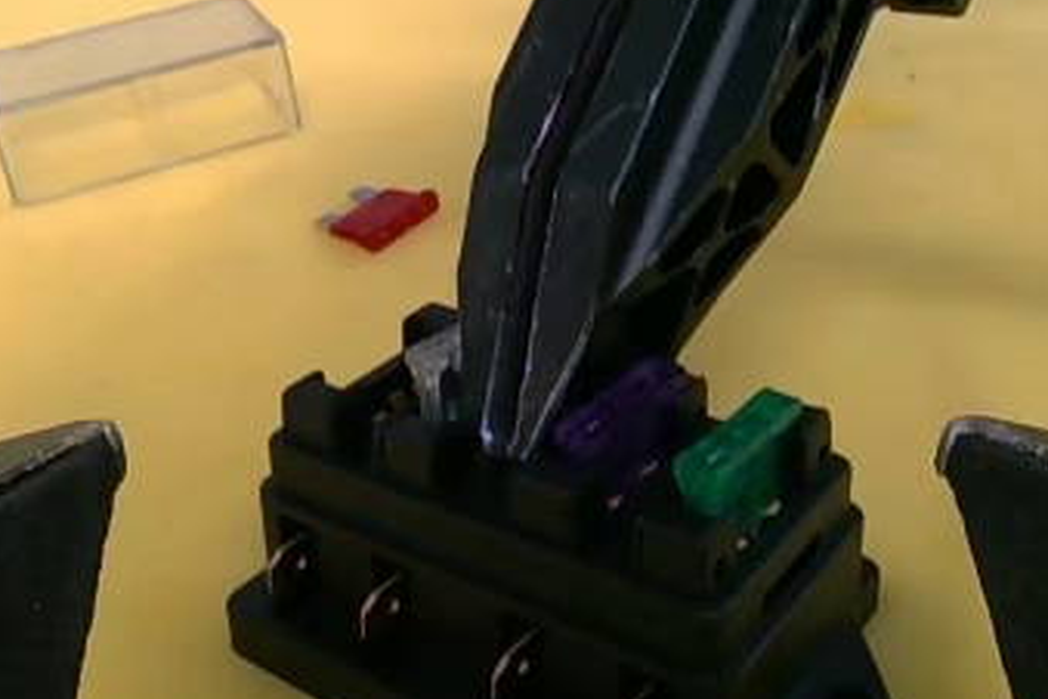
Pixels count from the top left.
(1) Give me the depth of the red fuse. I need it in centimetres. Answer in a sentence.
Solution: The red fuse sits about 23.7 cm away.
(2) At which pixel can you see the green fuse, and how far away, in centimetres?
Solution: column 740, row 456, 12.1 cm
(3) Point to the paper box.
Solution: No paper box in view, so I can't say.
(4) Find the cover and give the pixel.
Solution: column 137, row 94
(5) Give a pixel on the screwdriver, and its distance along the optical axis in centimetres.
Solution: I can't tell, because I don't see any screwdriver.
(6) camera to the box @ column 564, row 589 distance pls
I need it in centimetres. Answer in a sentence.
Solution: It's roughly 12.5 cm from the lens.
